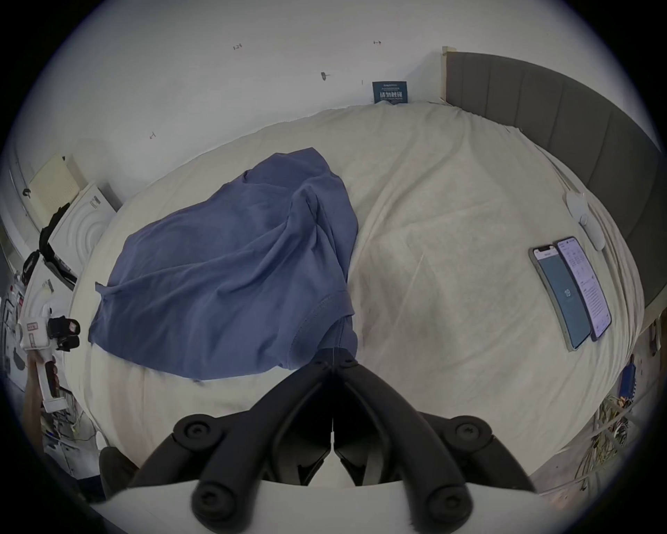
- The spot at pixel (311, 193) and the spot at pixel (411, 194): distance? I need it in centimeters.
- Around 13.6 cm.
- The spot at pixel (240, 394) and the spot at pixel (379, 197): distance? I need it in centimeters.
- Around 28.4 cm.
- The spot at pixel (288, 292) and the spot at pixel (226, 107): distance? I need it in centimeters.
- Around 104.8 cm.
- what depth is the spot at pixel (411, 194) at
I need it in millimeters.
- It's about 248 mm away.
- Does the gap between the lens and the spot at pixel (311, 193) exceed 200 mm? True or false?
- True
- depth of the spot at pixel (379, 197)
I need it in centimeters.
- Roughly 25.5 cm from the viewpoint.
